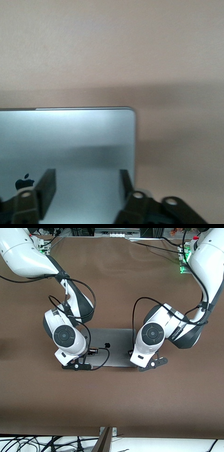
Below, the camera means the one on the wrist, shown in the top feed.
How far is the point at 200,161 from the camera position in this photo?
0.847 ft

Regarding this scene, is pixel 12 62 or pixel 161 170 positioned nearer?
pixel 12 62

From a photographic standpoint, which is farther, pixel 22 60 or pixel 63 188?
pixel 63 188

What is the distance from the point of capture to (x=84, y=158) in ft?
0.80

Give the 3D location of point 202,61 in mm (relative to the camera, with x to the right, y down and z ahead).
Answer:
(111, -62, 229)

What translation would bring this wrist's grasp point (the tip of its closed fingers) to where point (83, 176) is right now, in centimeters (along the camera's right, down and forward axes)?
(-1.9, 3.0, 8.8)

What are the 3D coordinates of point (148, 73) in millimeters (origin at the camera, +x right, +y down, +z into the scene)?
(46, -48, 230)

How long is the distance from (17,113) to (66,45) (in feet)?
0.36

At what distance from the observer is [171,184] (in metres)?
0.26

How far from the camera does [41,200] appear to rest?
0.12 m

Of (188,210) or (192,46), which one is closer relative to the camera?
(188,210)

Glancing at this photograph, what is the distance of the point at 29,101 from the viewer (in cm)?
23.2

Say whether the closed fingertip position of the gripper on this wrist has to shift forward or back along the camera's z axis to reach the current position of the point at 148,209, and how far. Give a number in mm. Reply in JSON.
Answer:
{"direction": "back", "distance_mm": 55}

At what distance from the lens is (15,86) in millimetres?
227

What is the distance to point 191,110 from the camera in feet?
0.79

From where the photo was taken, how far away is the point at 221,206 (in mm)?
275

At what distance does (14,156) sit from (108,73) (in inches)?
6.78

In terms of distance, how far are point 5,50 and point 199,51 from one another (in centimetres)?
24.1

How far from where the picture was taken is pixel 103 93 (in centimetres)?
23.3

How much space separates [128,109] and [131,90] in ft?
0.08

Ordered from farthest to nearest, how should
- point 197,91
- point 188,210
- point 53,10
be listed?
point 197,91, point 53,10, point 188,210

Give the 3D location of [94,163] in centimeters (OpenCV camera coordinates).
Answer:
(-2.4, 7.0, 24.6)

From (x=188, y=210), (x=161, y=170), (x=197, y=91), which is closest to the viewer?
(x=188, y=210)

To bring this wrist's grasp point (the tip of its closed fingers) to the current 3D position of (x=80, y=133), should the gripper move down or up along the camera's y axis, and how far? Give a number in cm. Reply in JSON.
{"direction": "up", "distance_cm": 3.2}

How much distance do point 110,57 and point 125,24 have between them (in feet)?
0.14

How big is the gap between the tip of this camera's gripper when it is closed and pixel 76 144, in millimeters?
83

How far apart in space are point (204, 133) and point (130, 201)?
0.18 metres
